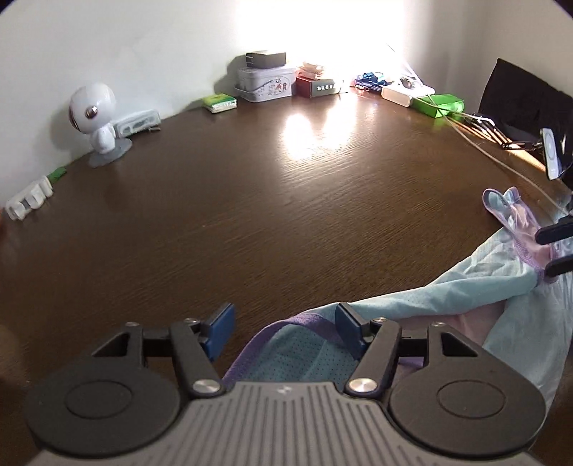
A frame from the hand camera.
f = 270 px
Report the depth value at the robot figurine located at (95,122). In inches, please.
11.6 inches
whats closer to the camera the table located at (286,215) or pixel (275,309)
pixel (275,309)
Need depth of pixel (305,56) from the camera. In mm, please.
509 millimetres
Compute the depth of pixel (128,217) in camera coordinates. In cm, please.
25.5 centimetres
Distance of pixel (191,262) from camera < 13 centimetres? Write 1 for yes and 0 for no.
0
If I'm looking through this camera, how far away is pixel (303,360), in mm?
155 millimetres
